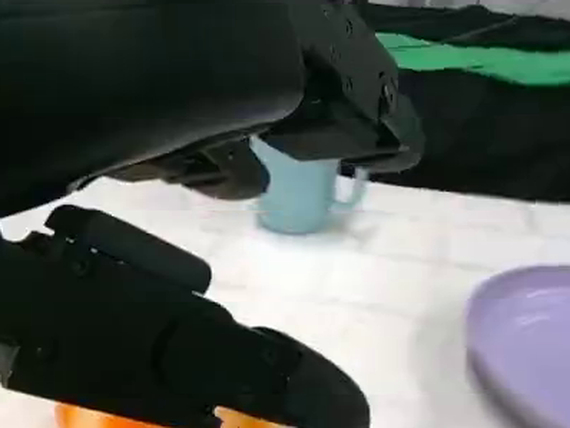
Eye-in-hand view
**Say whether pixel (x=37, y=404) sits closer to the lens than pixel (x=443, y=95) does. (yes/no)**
yes

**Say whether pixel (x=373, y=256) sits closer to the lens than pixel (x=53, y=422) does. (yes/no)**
no

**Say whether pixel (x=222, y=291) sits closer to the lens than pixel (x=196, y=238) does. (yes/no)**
yes

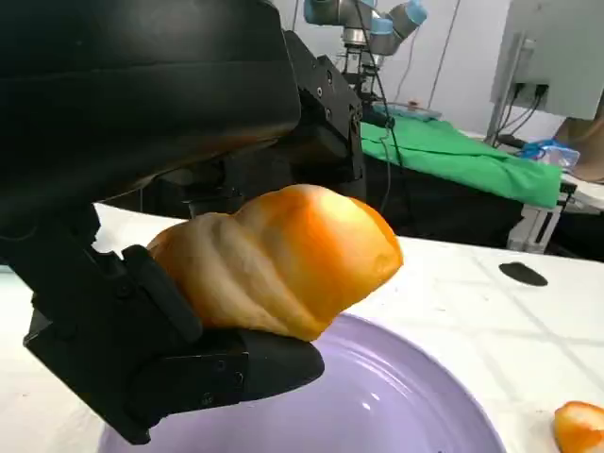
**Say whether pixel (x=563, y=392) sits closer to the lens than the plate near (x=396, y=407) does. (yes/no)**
no

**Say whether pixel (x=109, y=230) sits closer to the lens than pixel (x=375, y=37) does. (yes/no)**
yes

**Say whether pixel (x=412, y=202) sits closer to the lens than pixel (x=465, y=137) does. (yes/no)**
yes

